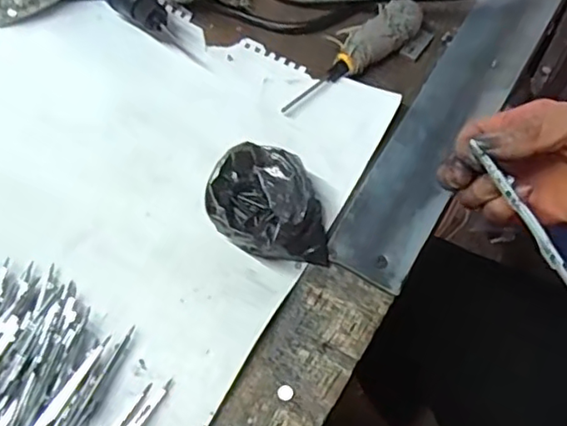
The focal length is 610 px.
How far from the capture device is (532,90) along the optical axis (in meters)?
1.25

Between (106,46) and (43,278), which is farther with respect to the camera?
(106,46)

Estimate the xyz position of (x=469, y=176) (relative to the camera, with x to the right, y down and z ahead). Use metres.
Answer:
(0.100, -0.020, 0.328)

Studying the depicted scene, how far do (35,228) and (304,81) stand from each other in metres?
0.21

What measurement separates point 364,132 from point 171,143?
131 mm

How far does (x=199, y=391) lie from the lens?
337 mm

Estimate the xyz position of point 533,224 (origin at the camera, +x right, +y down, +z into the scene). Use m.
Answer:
(0.123, 0.006, 0.303)

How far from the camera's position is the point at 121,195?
399 millimetres

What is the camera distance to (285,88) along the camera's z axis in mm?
428

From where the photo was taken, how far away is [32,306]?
36.0 centimetres

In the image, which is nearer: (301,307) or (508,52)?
(301,307)

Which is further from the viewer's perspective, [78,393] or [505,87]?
[505,87]

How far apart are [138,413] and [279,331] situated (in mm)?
90

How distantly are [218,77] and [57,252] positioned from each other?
0.17 m

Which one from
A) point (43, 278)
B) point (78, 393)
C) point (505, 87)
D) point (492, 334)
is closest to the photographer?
point (78, 393)

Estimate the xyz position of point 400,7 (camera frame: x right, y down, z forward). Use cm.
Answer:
(8.1, -14.3, 42.2)

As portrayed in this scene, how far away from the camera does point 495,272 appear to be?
0.55 m

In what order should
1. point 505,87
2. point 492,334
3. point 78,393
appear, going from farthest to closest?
point 492,334
point 505,87
point 78,393

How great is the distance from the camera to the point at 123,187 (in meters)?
0.40

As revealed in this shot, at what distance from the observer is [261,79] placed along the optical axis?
0.43 m

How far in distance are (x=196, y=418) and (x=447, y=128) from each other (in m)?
0.24

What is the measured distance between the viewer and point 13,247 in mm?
379

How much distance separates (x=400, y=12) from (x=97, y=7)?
0.23 meters
